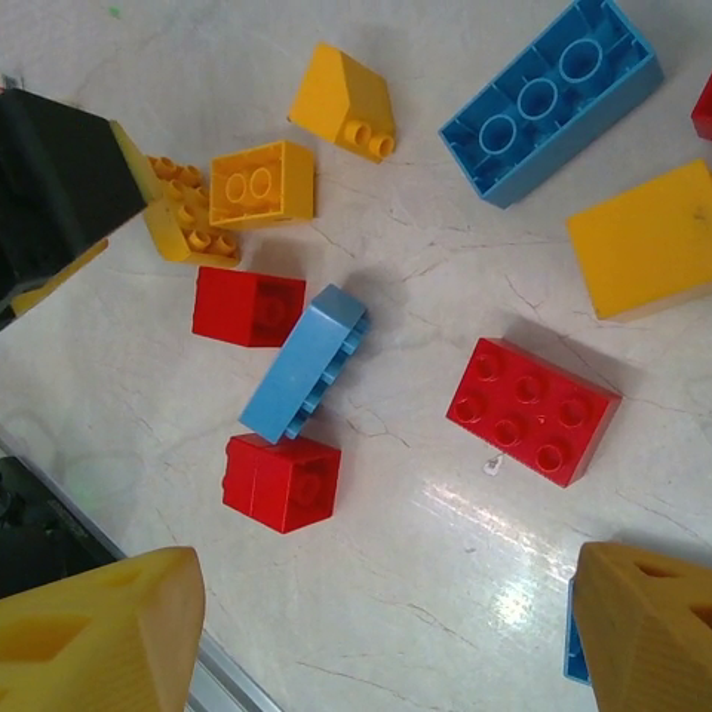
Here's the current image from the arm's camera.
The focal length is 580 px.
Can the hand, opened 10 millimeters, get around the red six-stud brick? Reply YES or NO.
NO.
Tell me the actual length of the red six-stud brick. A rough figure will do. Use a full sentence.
In real life, the red six-stud brick is about 49 millimeters long.
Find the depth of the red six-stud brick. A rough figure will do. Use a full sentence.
The camera is separated from the red six-stud brick by 190 millimeters.
